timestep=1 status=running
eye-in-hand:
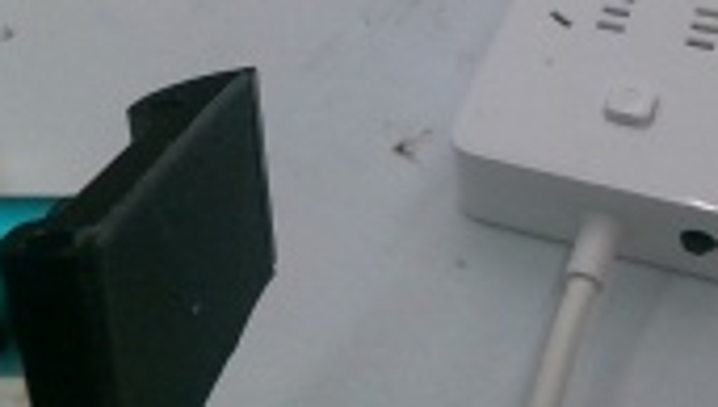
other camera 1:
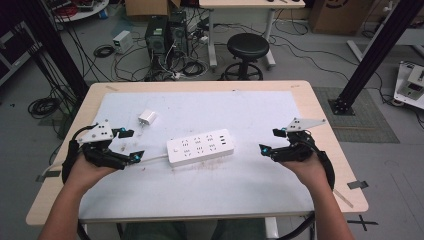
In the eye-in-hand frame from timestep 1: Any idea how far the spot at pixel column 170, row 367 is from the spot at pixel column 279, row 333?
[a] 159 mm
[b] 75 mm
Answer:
[a] 159 mm
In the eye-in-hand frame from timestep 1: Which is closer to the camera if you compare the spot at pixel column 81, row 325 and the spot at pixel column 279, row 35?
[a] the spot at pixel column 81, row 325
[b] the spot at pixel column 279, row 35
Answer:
[a] the spot at pixel column 81, row 325
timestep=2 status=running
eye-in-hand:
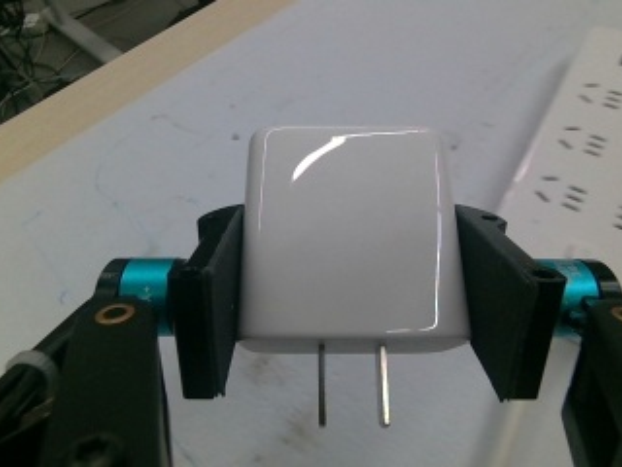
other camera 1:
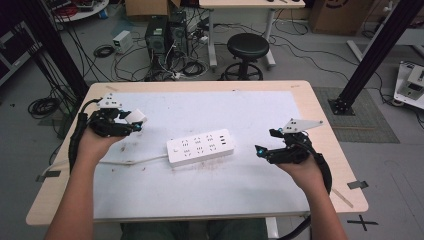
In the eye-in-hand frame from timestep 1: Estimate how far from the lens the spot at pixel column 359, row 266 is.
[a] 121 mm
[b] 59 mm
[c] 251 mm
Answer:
[c] 251 mm
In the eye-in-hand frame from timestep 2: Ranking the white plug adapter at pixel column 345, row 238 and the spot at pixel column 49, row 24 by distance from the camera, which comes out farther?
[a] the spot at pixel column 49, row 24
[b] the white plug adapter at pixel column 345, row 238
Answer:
[a] the spot at pixel column 49, row 24
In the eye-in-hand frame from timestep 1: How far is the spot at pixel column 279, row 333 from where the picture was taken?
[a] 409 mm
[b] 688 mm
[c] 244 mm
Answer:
[c] 244 mm
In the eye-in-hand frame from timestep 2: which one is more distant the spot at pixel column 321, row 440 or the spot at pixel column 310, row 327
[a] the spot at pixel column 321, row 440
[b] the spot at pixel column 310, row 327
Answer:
[a] the spot at pixel column 321, row 440
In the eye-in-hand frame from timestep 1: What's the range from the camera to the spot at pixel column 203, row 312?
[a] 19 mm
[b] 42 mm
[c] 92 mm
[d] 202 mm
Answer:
[c] 92 mm
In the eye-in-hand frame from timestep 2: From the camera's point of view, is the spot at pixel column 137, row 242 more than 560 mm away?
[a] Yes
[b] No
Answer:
[b] No
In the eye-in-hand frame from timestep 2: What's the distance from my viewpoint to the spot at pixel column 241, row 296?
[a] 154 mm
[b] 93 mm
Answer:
[b] 93 mm
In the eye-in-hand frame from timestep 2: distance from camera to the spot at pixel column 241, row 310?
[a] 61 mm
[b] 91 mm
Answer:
[b] 91 mm
